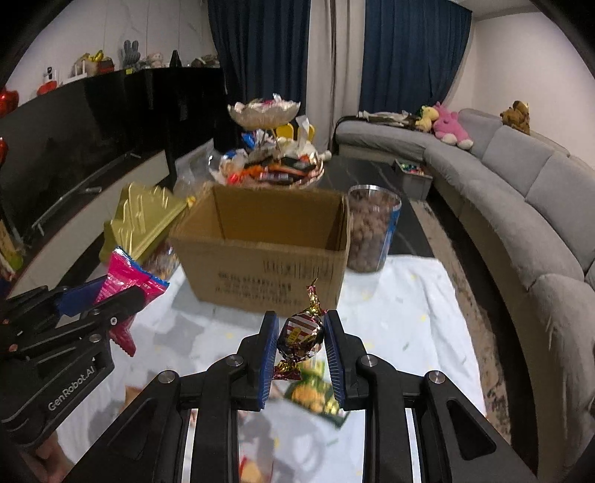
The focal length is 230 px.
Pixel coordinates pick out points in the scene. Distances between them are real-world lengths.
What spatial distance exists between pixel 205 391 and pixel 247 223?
37.3 cm

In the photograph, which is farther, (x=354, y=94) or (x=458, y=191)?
(x=354, y=94)

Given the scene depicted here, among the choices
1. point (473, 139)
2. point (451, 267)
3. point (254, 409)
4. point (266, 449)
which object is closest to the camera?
point (254, 409)

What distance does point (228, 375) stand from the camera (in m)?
0.070

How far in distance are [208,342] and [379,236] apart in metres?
0.329

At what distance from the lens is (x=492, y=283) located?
907 mm

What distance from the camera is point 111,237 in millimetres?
294

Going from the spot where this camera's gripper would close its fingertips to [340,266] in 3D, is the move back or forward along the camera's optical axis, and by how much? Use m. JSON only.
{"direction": "forward", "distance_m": 0.123}

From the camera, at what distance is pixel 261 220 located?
403mm

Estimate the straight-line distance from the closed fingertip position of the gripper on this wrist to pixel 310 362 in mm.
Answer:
185

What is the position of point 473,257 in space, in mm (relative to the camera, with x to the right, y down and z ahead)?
(1004, 11, 1060)

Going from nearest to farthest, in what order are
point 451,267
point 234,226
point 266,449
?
point 266,449 < point 234,226 < point 451,267

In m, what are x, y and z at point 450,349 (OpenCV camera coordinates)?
(0.242, 0.152, 0.289)

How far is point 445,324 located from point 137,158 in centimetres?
191.2

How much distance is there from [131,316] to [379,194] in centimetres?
42.3

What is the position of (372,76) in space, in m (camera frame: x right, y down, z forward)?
(0.771, -1.937, 1.825)

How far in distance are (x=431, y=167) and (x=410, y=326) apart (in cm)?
153.9

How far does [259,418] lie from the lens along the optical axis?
232 mm

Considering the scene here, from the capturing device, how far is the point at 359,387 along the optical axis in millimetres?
68

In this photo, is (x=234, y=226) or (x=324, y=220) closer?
(x=324, y=220)

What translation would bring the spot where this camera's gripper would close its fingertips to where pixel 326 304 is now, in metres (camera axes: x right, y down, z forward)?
(0.033, 0.029, 0.173)

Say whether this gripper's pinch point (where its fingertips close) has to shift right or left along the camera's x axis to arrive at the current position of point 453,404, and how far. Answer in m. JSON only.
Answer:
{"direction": "right", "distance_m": 0.050}

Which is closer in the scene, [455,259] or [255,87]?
[455,259]

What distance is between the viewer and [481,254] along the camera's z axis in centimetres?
86.9

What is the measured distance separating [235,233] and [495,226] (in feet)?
3.231

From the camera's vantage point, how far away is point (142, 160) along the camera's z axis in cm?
122.1

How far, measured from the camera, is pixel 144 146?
1381 mm
